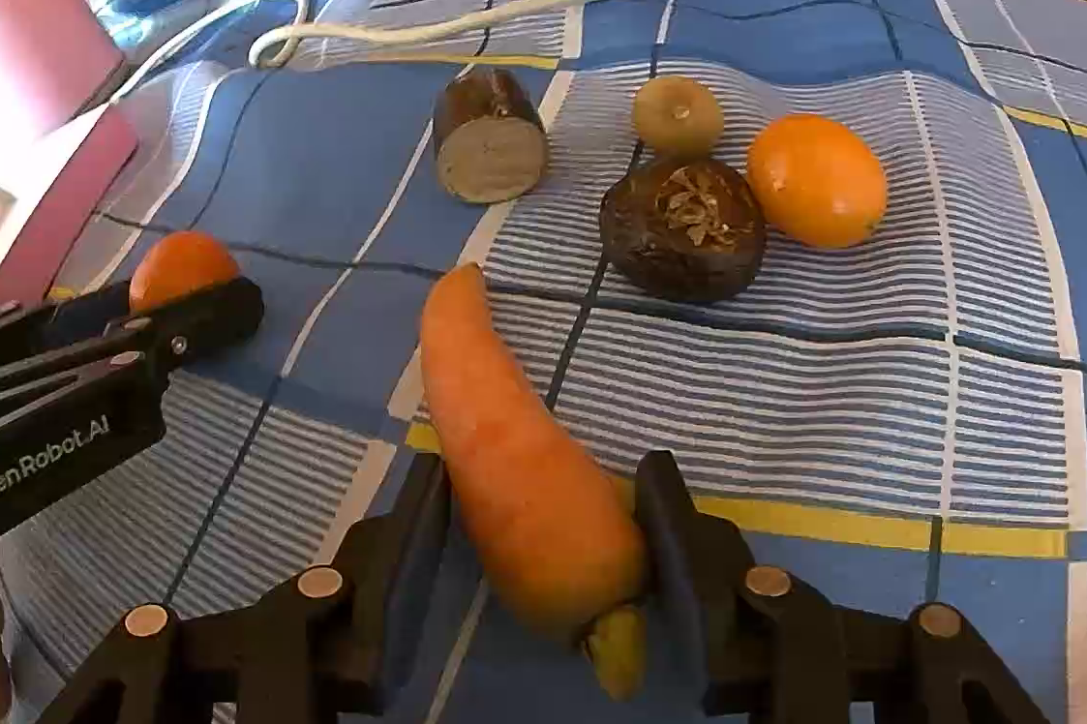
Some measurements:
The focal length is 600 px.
Which has the larger depth value, the carrot located at column 556, row 536 or the dark wrinkled fruit located at column 679, row 226?
Answer: The dark wrinkled fruit.
Distance, the carrot located at column 556, row 536 to the dark wrinkled fruit located at column 679, row 226? No need to be exact. Write numbers in words.
Answer: Seventy-seven millimetres.
teleop here, will the dark wrinkled fruit located at column 679, row 226 fit between the pads at 89 millimetres open?
Answer: Yep.
